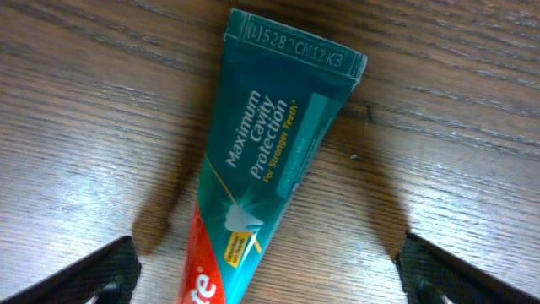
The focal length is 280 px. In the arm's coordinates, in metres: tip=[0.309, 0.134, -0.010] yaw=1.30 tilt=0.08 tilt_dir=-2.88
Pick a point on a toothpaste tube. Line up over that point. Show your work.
Toothpaste tube: at (291, 73)
Spot straight below the gripper: (268, 245)
Offset right in the image: about 0.006 m
Offset up in the image: about 0.061 m
Image right, in the arm's axes = (cos(yaw), sin(yaw)) = (cos(1.30), sin(1.30)) = (0.267, 0.964)
Image up, in the arm's axes = (-sin(yaw), cos(yaw)) = (-0.964, 0.267)
Move = offset right * image right + offset up * image up = 0.006 * (0.267, 0.964) + 0.061 * (-0.964, 0.267) = (-0.057, 0.022) m
New position = tip + move = (0.309, 0.134) + (-0.057, 0.022) = (0.252, 0.156) m
Distance to move = sqrt((-0.057)^2 + 0.022^2) = 0.061 m
Lined up already (within 0.02 m)? 0.061 >= 0.02, so no
